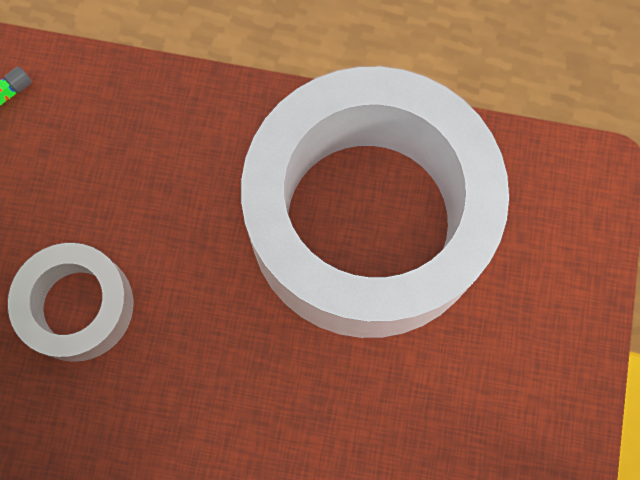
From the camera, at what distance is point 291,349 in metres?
0.367

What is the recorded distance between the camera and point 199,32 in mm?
1254

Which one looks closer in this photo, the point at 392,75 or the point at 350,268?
the point at 392,75

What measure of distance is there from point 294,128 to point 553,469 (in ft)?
0.613

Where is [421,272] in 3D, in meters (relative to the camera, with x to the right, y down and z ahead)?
(0.041, 0.013, 0.327)

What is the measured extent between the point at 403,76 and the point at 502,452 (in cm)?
17.1

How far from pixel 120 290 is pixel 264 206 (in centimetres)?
7.7

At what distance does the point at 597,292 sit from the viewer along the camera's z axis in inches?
14.72

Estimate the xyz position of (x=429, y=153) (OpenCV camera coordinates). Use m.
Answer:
(0.050, -0.040, 0.369)

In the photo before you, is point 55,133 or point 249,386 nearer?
point 249,386

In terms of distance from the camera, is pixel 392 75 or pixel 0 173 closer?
pixel 392 75

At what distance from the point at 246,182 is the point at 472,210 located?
0.095 meters

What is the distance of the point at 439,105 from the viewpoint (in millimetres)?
345

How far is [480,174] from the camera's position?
0.338 m

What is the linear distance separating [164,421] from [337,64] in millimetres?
955

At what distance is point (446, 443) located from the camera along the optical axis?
1.169ft

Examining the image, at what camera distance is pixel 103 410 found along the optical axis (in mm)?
359

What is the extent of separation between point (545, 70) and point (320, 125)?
38.57 inches

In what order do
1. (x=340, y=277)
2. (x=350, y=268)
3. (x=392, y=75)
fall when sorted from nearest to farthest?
1. (x=340, y=277)
2. (x=392, y=75)
3. (x=350, y=268)

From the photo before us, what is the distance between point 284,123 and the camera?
34.3 cm

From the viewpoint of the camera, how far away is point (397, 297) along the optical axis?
324mm

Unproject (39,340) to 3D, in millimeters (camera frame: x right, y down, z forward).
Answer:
(-121, 43, 348)

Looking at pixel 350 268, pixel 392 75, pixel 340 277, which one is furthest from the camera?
pixel 350 268
